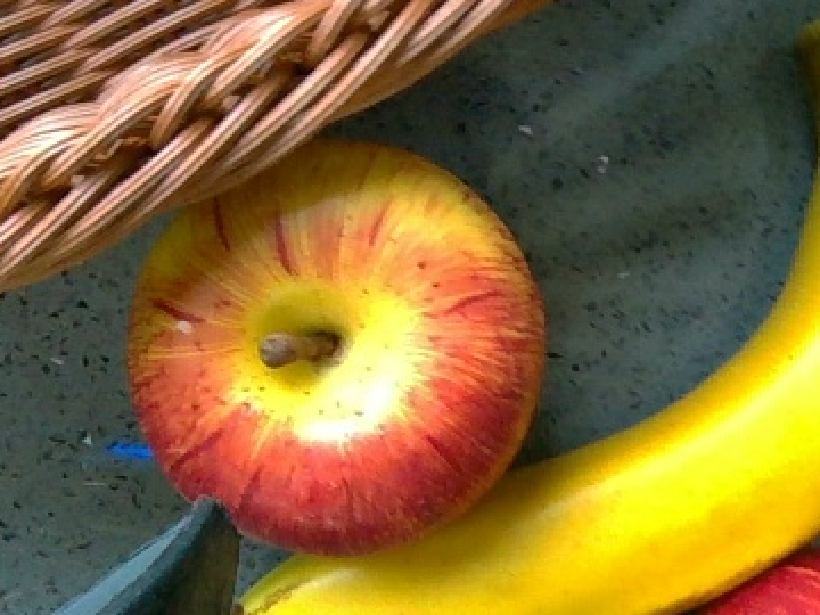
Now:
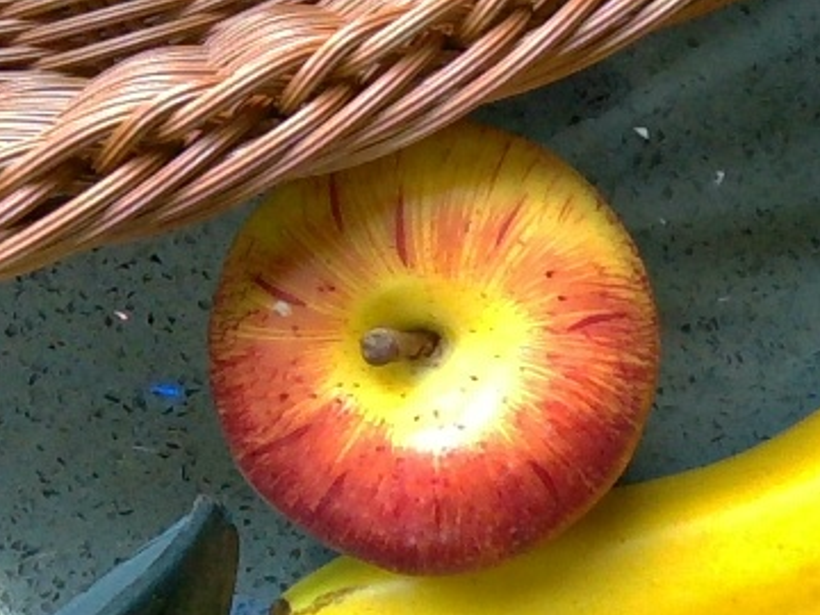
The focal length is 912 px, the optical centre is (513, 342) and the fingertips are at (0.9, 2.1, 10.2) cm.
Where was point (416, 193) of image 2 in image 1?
[291, 207]
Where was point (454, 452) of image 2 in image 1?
[356, 436]
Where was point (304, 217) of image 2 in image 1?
[194, 242]
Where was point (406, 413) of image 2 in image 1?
[311, 408]
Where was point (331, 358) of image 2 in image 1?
[234, 367]
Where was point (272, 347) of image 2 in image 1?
[179, 363]
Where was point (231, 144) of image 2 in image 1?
[110, 183]
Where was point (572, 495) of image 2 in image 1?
[471, 462]
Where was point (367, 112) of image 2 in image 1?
[228, 139]
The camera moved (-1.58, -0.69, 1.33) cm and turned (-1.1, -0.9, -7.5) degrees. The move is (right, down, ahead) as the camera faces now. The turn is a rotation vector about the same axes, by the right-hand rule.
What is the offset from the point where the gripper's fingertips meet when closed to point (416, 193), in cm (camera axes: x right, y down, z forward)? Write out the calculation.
In image 1: (291, 207)
Lens distortion: small
With the camera's turn undone = (291, 207) rotated by (1.1, 0.9, 7.5) degrees = (326, 163)
Shift in x = 326 - 416 = -90 px
Pixels from centre = 326 - 513 = -187 px
Depth = (focal length * move right - pixels from centre * move ahead) / shift = (912 * (-1.58) - (-187) * 1.33) / (-90) = (-1440.96 - (-248.71)) / (-90) = -1192.25 / (-90) = 13.2 cm
Right of the camera = (x - centre x) * depth / focal length = (416 - 513) * 13.2 / 912 = -1.4 cm
Down from the camera = (y - centre y) * depth / focal length = (193 - 342) * 13.2 / 912 = -2.2 cm
Offset = (right, down, depth) - fingertips = (-1.4, -2.2, 13.2) - (0.9, 2.1, 10.2) = (-2.3, -4.3, 3.0) cm
Between the fingers? no
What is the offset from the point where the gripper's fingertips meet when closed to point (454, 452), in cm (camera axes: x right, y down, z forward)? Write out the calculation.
In image 1: (356, 436)
Lens distortion: small
With the camera's turn undone = (356, 436) rotated by (1.1, 0.9, 7.5) degrees = (361, 398)
Shift in x = 361 - 454 = -93 px
Pixels from centre = 361 - 513 = -152 px
Depth = (focal length * move right - pixels from centre * move ahead) / shift = (912 * (-1.58) - (-152) * 1.33) / (-93) = (-1440.96 - (-202.16)) / (-93) = -1238.8 / (-93) = 13.3 cm
Right of the camera = (x - centre x) * depth / focal length = (454 - 513) * 13.3 / 912 = -0.9 cm
Down from the camera = (y - centre y) * depth / focal length = (452 - 342) * 13.3 / 912 = 1.6 cm
Offset = (right, down, depth) - fingertips = (-0.9, 1.6, 13.3) - (0.9, 2.1, 10.2) = (-1.8, -0.5, 3.1) cm
Between the fingers? no
